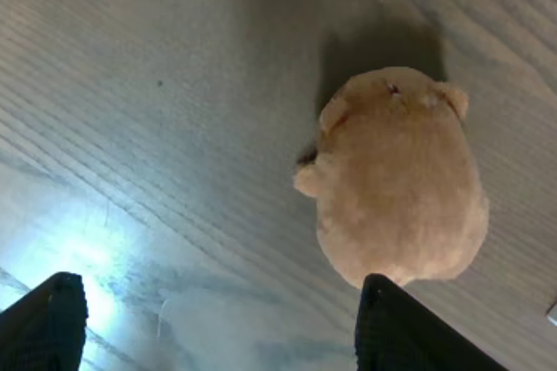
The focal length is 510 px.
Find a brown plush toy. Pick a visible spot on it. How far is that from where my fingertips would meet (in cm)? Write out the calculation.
Where the fingertips would meet: pixel (208, 300), depth ≈ 9.5 cm
Brown plush toy: pixel (390, 177), depth ≈ 22.0 cm
Ahead = object depth − fingertip depth = 22.0 − 9.5 = 12.5 cm
Right of the fingertips ≈ 7.8 cm
Down from the fingertips ≈ -0.9 cm
Total distance = √(ahead² + right² + down²) = √(12.5² + 7.8² + (-0.9)²) = 14.8 cm
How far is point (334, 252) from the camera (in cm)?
24.6
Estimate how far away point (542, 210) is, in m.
0.306
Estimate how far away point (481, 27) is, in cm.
30.0
